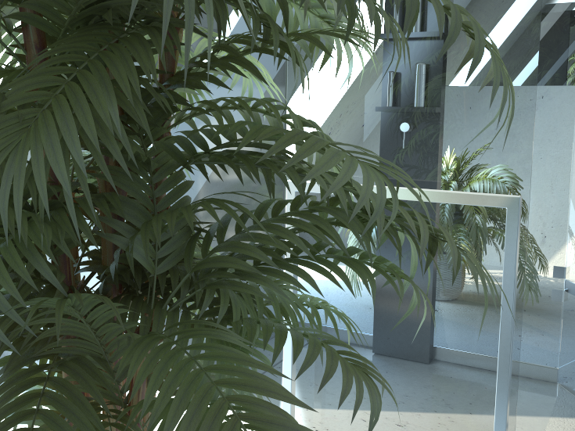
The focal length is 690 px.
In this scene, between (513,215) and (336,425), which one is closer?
(513,215)

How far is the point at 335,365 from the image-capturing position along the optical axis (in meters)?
0.78

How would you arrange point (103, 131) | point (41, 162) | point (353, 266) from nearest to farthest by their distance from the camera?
point (41, 162) < point (103, 131) < point (353, 266)

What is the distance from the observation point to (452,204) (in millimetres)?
1909

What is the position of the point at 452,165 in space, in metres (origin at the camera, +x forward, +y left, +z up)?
(1.89, -0.44, 0.14)

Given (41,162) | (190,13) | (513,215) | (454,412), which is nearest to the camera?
(190,13)

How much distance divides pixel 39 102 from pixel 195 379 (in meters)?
0.36

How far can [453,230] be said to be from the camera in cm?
192

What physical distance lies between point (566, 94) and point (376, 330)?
1.28m

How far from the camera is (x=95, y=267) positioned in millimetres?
921

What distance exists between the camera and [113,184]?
0.69m

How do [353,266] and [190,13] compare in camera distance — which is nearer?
[190,13]

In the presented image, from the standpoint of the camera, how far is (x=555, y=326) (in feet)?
9.21

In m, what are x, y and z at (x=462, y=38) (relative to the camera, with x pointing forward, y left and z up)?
(1.84, -0.46, 0.46)

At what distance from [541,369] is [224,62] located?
7.84 feet

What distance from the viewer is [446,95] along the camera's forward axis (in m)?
1.88

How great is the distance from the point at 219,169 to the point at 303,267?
0.42m

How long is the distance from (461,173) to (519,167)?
0.15 metres

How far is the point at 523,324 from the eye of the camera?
286cm

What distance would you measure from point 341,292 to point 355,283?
0.06 m

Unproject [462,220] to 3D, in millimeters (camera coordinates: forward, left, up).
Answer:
(1903, -470, -14)

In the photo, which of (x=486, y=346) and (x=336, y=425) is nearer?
(x=486, y=346)

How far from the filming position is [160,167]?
3.09 feet
